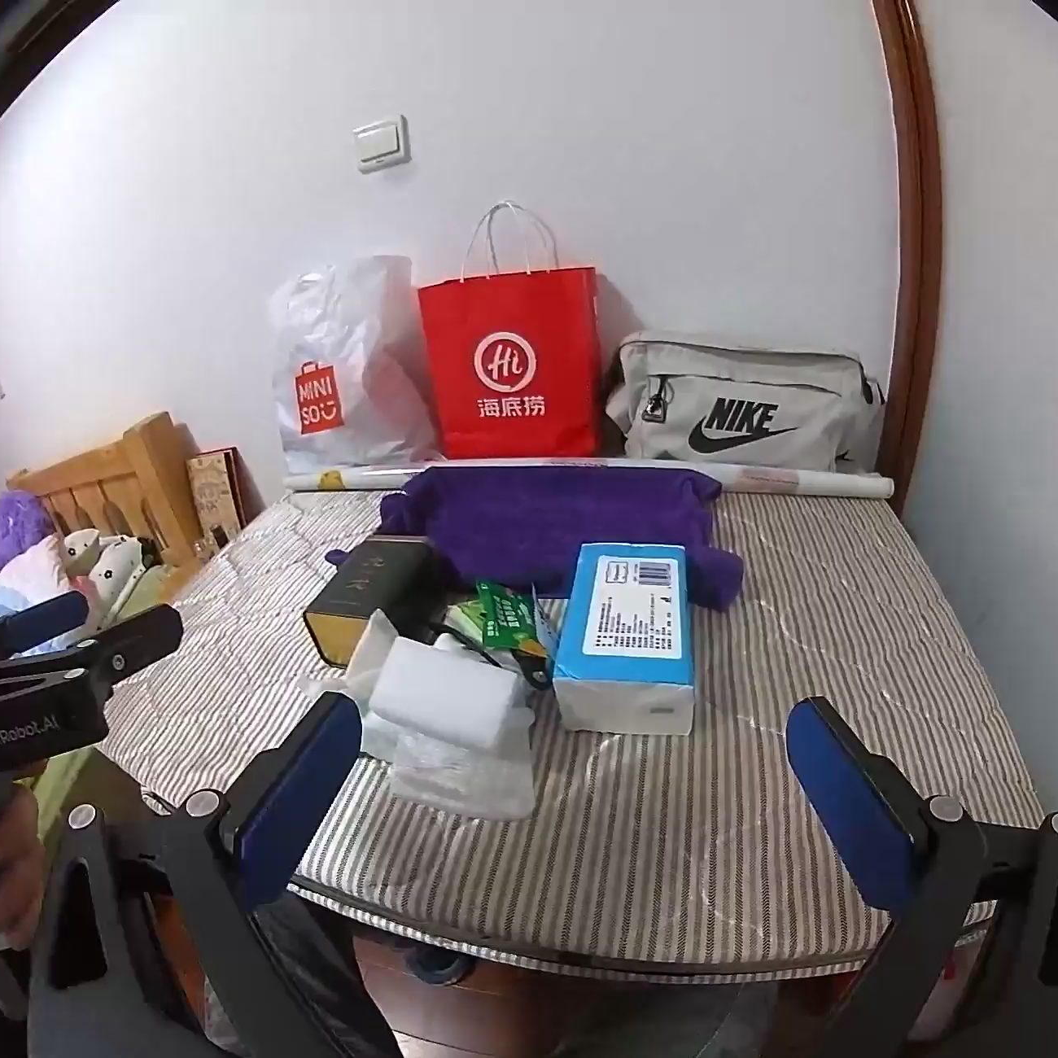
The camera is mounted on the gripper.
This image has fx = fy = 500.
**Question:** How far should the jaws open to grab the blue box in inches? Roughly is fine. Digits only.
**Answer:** 3

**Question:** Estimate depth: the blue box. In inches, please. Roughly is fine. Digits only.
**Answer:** 12

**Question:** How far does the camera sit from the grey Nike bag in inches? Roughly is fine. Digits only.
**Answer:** 24

